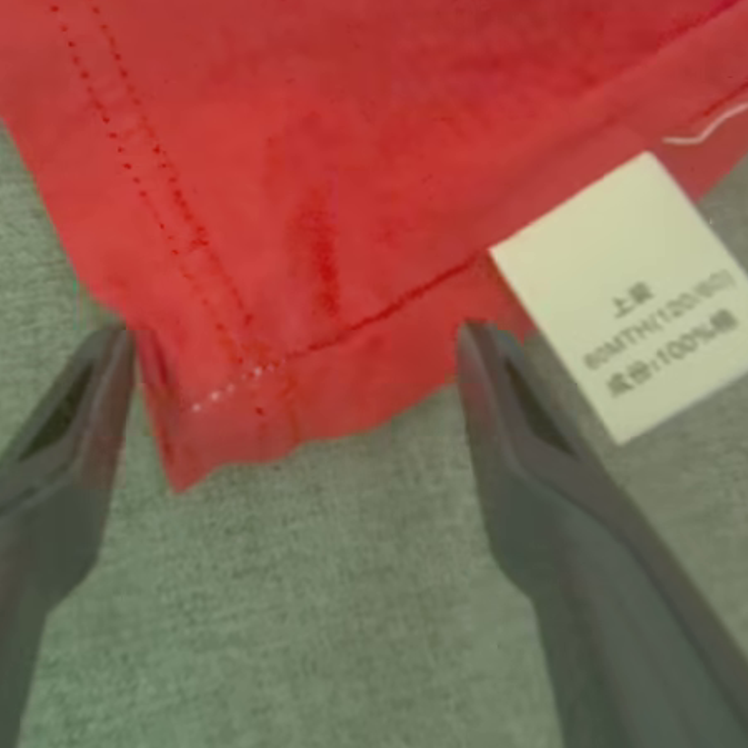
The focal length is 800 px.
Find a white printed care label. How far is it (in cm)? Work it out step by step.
Position in the image: (657, 320)
Edges: (573, 198), (708, 396)
Apparent span = √((708 - 573)² + (396 - 198)²) = 240 px
Physical span ≈ 3.4 cm
Distance = focal length · physical span / apparent span = 800 · 3.4 / 240 = 11.3 cm
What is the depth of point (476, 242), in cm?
12.3
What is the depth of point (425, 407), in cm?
12.4
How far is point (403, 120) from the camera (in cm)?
12.4
